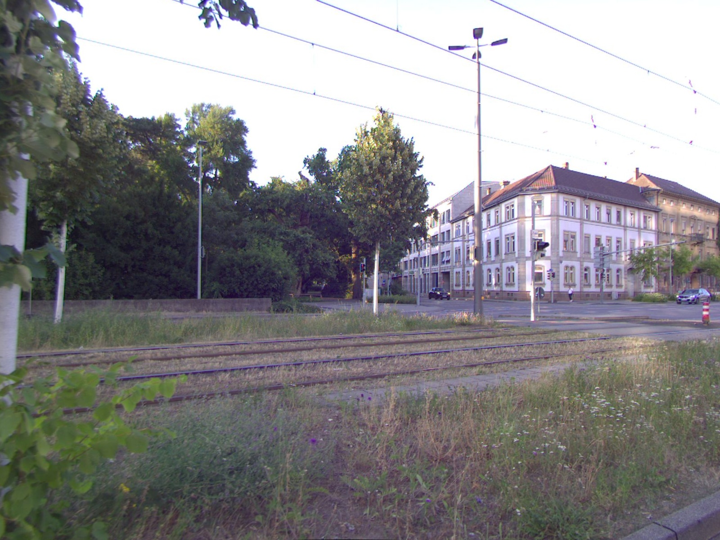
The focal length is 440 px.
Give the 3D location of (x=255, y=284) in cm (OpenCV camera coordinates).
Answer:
(-624, 85, 2625)

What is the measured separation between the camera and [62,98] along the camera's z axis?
1.89 metres

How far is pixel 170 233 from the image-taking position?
78.8 ft

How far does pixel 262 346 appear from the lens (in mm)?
9226

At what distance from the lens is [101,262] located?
83.1 ft

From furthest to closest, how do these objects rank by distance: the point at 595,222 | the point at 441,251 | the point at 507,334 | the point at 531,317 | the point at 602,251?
the point at 441,251, the point at 595,222, the point at 602,251, the point at 531,317, the point at 507,334

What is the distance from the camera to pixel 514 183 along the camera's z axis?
5979cm

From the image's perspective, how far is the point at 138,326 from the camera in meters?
10.4

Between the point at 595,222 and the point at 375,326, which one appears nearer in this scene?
the point at 375,326

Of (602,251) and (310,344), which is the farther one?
(602,251)

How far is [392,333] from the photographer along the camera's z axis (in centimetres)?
1196

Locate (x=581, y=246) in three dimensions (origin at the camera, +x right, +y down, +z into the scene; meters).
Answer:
(26.68, -2.66, 54.18)

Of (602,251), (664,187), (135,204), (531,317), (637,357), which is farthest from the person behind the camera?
(664,187)

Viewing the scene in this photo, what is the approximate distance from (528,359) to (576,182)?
55.0 m

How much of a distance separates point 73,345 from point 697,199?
283 ft

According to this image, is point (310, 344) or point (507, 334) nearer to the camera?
point (310, 344)

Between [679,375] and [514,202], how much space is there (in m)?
49.4

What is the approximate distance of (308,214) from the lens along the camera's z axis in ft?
166

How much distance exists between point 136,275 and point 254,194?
831 inches

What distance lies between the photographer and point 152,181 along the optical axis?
23.8m

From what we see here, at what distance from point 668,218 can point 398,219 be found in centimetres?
6740

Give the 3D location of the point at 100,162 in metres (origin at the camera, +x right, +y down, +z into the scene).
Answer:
(-6.55, -2.61, 11.00)

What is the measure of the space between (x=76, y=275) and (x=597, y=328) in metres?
22.5
